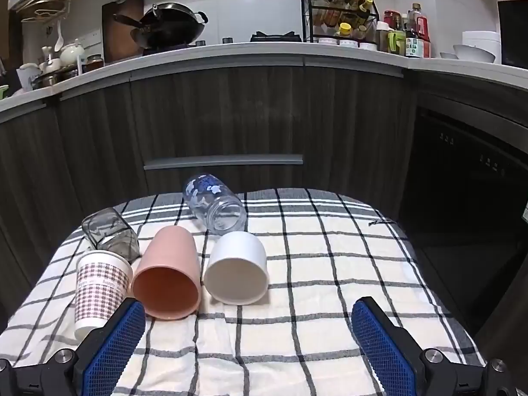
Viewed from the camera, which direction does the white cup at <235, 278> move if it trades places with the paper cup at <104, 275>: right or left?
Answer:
left
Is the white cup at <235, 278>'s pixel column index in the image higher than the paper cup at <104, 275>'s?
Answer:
yes
